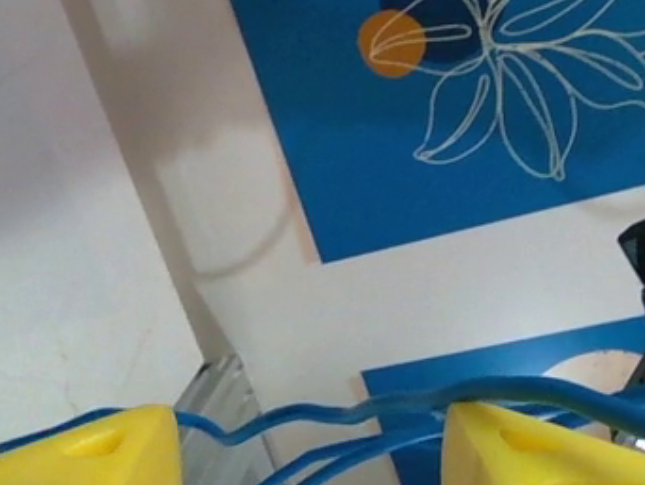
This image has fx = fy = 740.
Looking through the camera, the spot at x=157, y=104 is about 72.9 cm away.
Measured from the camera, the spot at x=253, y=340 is 81.1 cm away.
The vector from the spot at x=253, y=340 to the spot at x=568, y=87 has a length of 41.1 cm.
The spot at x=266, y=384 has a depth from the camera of 83.0 cm.
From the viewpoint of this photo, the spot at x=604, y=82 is 64.3 cm away.
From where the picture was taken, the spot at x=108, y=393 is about 59.5 cm away.
